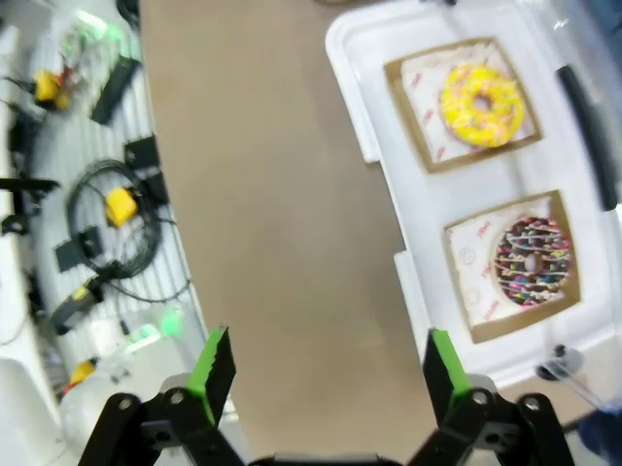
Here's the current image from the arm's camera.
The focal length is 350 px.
The distance of the spot at pixel <429, 190> from the chocolate donut @ <530, 261> is about 13 cm.
The distance of the spot at pixel <522, 40> from the spot at pixel <340, 45> is about 23 cm.
The distance of the spot at pixel <12, 183> from the spot at pixel <203, 366> is about 58 cm.
The distance of the spot at pixel <570, 68> from the spot at pixel <69, 369> is about 94 cm.
Along the camera's viewing axis, the chocolate donut @ <530, 261> is 31 cm out.
Of the spot at pixel <570, 68> and the spot at pixel <522, 40>, the one with the larger depth is the spot at pixel <522, 40>.
Measured from the camera, the farther of the spot at pixel <340, 45> and the spot at pixel <12, 183> is the spot at pixel <12, 183>.
